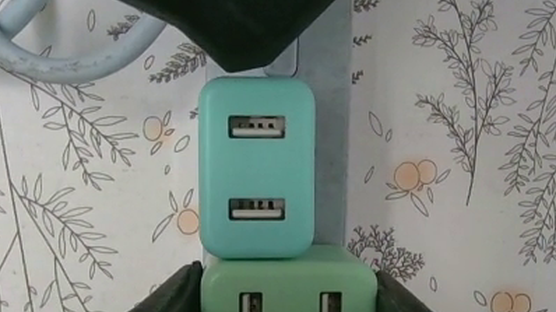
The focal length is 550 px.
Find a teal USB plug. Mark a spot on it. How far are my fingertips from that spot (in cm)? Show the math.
Where the fingertips would meet: at (286, 281), depth ~ 14.9 cm
Teal USB plug: at (254, 121), depth ~ 12.1 cm
Ahead = object depth - fingertip depth = 12.1 - 14.9 = -2.8 cm
Right of the fingertips ~ -0.7 cm
Down from the fingertips ~ -3.9 cm
Distance = sqrt(ahead**2 + right**2 + down**2) = sqrt((-2.8)**2 + (-0.7)**2 + (-3.9)**2) = 4.9 cm
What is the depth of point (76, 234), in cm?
18.7
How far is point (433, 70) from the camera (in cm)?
19.9
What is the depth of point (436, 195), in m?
0.202
